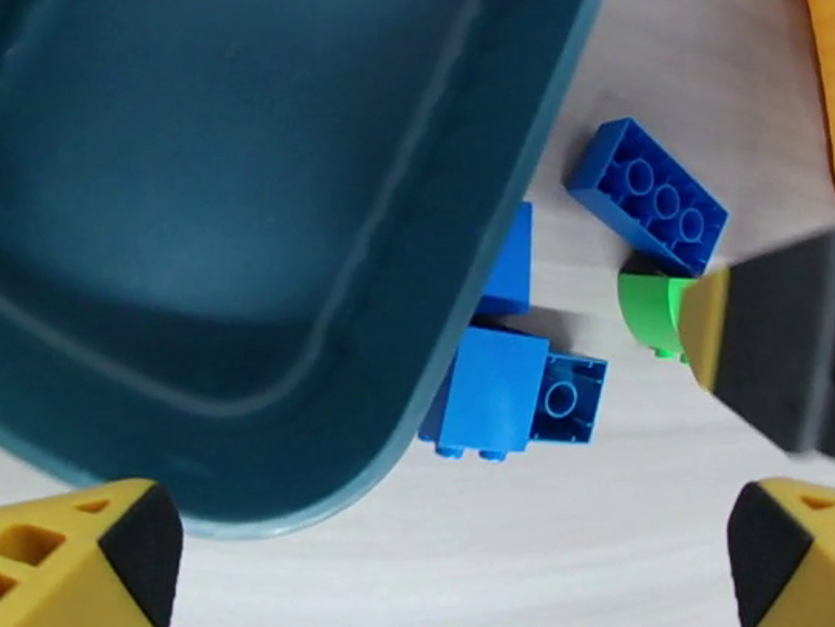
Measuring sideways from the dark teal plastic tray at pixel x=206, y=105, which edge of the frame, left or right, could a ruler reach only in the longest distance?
right

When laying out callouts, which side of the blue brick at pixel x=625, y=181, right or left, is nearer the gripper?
left

